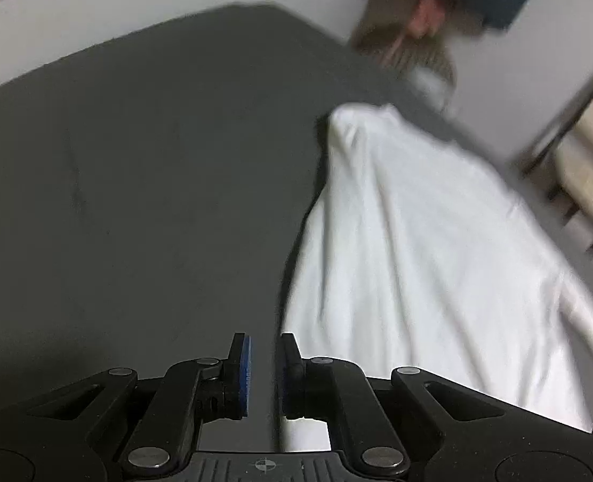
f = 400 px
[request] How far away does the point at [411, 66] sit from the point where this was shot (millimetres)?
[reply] 1610 millimetres
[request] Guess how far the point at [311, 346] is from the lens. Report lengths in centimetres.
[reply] 35.3 centimetres
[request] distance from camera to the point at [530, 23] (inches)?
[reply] 53.5 inches
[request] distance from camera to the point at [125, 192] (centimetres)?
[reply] 36.7 centimetres
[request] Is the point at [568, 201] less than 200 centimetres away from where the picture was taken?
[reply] yes
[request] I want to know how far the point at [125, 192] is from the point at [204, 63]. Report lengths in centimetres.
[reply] 29.8 centimetres
